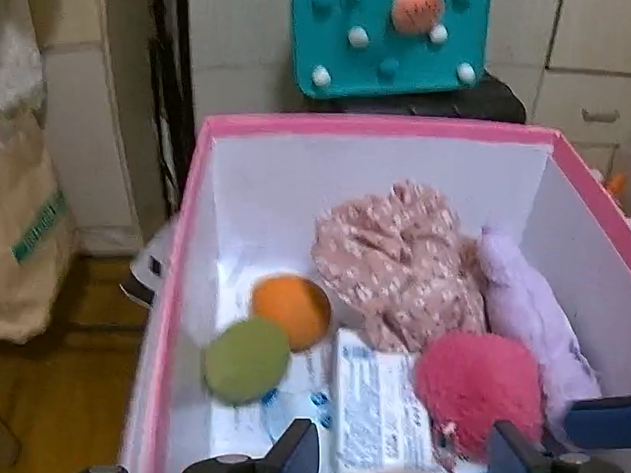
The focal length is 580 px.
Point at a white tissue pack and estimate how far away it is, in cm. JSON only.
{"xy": [377, 414], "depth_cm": 24.3}
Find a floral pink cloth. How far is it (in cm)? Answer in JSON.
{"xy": [393, 260], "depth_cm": 26.7}
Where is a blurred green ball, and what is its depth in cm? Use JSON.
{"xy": [245, 357], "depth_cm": 26.6}
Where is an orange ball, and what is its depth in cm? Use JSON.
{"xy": [292, 301], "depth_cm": 29.4}
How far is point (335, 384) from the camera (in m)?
0.258
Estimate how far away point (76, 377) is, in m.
1.011
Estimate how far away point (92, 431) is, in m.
0.937
